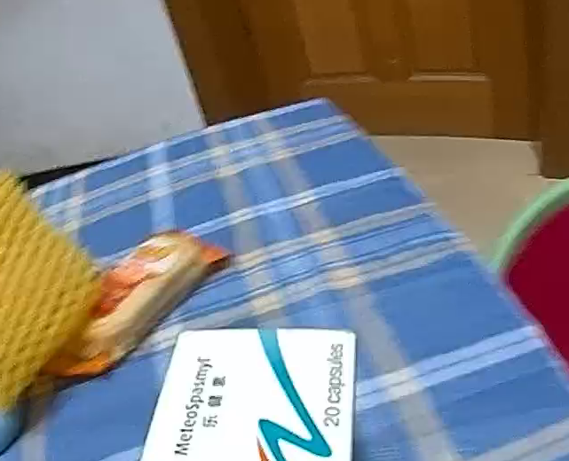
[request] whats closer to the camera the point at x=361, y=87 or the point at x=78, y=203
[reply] The nearer one is the point at x=78, y=203.
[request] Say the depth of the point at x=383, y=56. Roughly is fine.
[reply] It's 149cm away.
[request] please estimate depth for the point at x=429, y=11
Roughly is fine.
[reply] About 137cm from the camera.
